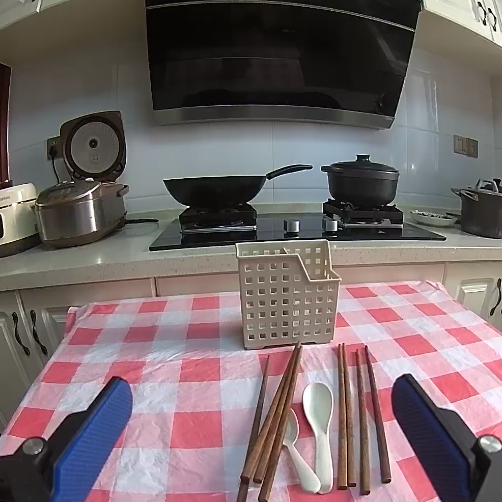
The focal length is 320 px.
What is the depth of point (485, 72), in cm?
102.6
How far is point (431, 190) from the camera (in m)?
1.288
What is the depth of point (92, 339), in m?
0.504
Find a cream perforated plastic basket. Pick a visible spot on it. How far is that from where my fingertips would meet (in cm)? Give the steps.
Where the fingertips would meet: pixel (261, 373), depth ≈ 13.1 cm
Cream perforated plastic basket: pixel (286, 302), depth ≈ 45.7 cm
Ahead = object depth - fingertip depth = 45.7 - 13.1 = 32.6 cm
Right of the fingertips ≈ 3.6 cm
Down from the fingertips ≈ -1.8 cm
Distance = √(ahead² + right² + down²) = √(32.6² + 3.6² + (-1.8)²) = 32.8 cm
